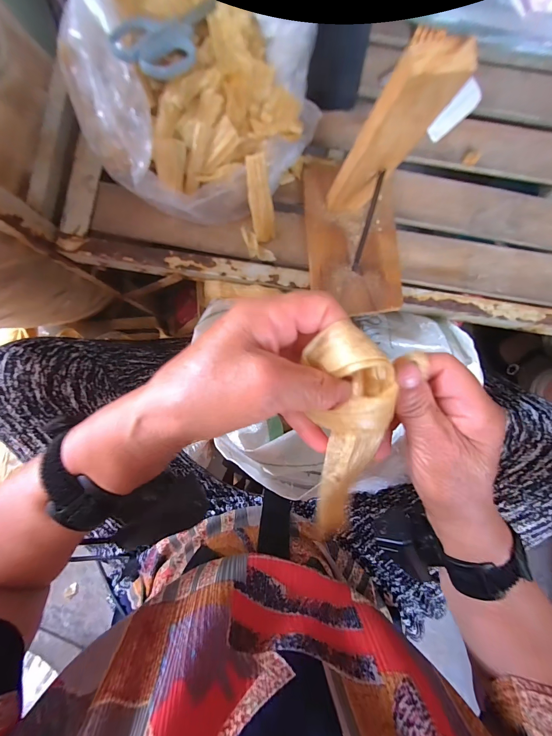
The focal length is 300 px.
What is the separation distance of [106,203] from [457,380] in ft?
1.305

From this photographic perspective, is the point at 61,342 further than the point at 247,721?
Yes

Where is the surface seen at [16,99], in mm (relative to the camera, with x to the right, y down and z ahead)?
(-253, -262, 291)

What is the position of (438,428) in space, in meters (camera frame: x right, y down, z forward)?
(0.094, 0.035, 0.172)

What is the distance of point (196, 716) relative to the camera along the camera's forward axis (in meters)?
0.146

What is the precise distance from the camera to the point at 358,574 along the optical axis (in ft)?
1.046

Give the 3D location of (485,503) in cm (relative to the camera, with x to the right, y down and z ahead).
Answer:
(13.1, 8.5, 18.7)

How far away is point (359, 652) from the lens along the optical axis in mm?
207

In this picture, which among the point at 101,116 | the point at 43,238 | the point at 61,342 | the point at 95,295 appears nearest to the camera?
the point at 101,116

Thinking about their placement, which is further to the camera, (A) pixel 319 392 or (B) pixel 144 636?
(B) pixel 144 636

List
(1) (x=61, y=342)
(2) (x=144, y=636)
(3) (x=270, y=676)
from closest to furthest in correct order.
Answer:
(3) (x=270, y=676)
(2) (x=144, y=636)
(1) (x=61, y=342)

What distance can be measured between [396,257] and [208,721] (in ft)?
1.295

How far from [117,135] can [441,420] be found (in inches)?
13.95

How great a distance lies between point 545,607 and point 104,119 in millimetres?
544

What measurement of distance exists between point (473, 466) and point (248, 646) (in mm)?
180

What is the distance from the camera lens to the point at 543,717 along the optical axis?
18.9 centimetres

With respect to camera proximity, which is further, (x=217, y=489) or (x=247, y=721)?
(x=217, y=489)

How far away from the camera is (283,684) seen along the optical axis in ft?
0.544

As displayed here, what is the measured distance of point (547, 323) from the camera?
13.97 inches

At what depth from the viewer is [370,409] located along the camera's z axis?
160mm

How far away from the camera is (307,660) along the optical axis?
0.186 metres

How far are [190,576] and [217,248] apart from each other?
327 millimetres

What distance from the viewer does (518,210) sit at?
358mm
